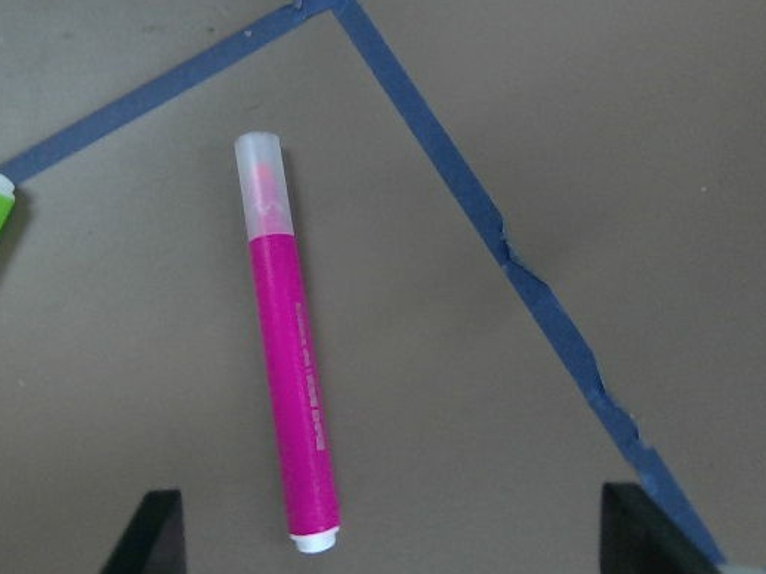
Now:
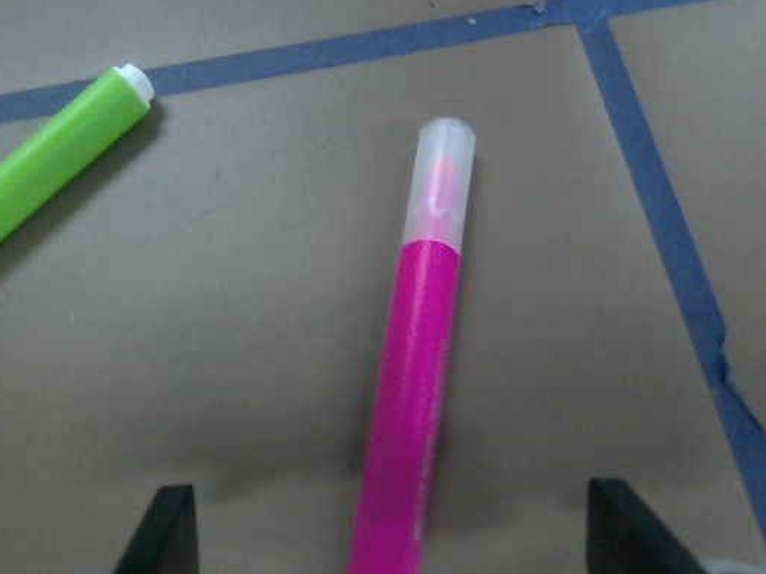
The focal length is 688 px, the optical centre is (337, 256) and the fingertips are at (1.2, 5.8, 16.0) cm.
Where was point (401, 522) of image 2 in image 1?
[306, 442]
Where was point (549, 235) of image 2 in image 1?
[357, 193]
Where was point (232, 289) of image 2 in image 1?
[134, 319]
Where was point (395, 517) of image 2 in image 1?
[301, 440]
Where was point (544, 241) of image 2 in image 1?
[355, 199]
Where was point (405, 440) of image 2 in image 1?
[291, 387]
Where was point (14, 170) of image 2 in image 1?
out of view
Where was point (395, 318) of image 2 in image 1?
[260, 303]
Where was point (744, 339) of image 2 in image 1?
[517, 220]
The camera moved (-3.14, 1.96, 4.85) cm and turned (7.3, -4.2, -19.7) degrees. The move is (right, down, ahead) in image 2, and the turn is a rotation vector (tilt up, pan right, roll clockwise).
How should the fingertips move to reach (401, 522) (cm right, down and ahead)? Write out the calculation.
Match in image 1: (306, 442)
Lens distortion: small
Without the rotation = (306, 442) rotated by (-7.3, 4.2, 19.7) degrees = (277, 523)
Parallax in x = 277 - 401 = -124 px
Pixels from centre = 277 - 337 = -60 px
Depth = (focal length × move right - pixels from centre × move ahead) / parallax = (688 × (-3.14) - (-60) × 4.85) / (-124) = (-2160.32 - (-291)) / (-124) = -1869.32 / (-124) = 15.1 cm
Right of the camera = (x - centre x) × depth / focal length = (401 - 337) × 15.1 / 688 = 1.4 cm
Down from the camera = (y - centre y) × depth / focal length = (522 - 256) × 15.1 / 688 = 5.8 cm
Offset = (right, down, depth) - fingertips = (1.4, 5.8, 15.1) - (1.2, 5.8, 16.0) = (0.2, 0.0, -0.9) cm
Is that point where the fingertips would close? yes
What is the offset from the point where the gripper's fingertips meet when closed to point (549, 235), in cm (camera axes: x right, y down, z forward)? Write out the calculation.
Match in image 1: (357, 193)
Lens distortion: small
Without the rotation = (357, 193) rotated by (-7.3, 4.2, 19.7) degrees = (412, 298)
Parallax in x = 412 - 549 = -137 px
Pixels from centre = 412 - 337 = 75 px
Depth = (focal length × move right - pixels from centre × move ahead) / parallax = (688 × (-3.14) - 75 × 4.85) / (-137) = (-2160.32 - 363.75) / (-137) = -2524.07 / (-137) = 18.4 cm
Right of the camera = (x - centre x) × depth / focal length = (549 - 337) × 18.4 / 688 = 5.7 cm
Down from the camera = (y - centre y) × depth / focal length = (235 - 256) × 18.4 / 688 = -0.6 cm
Offset = (right, down, depth) - fingertips = (5.7, -0.6, 18.4) - (1.2, 5.8, 16.0) = (4.5, -6.4, 2.4) cm
Is that point where the fingertips would close? no
